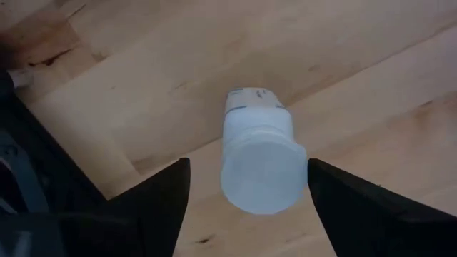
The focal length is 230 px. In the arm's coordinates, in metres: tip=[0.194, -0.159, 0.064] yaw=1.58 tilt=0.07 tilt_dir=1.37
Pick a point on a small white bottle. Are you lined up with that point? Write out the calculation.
Small white bottle: at (260, 160)
Going straight down, the gripper lands at: (251, 170)
Error right in the picture ≈ 0.003 m
Error up in the picture ≈ 0.008 m
Picture right, in the arm's axes = (cos(yaw), sin(yaw)) = (cos(1.58), sin(1.58)) = (-0.009, 1.000)
Picture up, in the arm's axes = (-sin(yaw), cos(yaw)) = (-1.000, -0.009)
Move = error right × picture right + error up × picture up = 0.003 × (-0.009, 1.000) + 0.008 × (-1.000, -0.009) = (-0.008, 0.003) m
New position = tip + move = (0.194, -0.159) + (-0.008, 0.003) = (0.186, -0.156) m
Distance to move = √((-0.008)² + 0.003²) = 0.009 m
Lined up (within 0.02 m)? 0.009 < 0.02, so yes
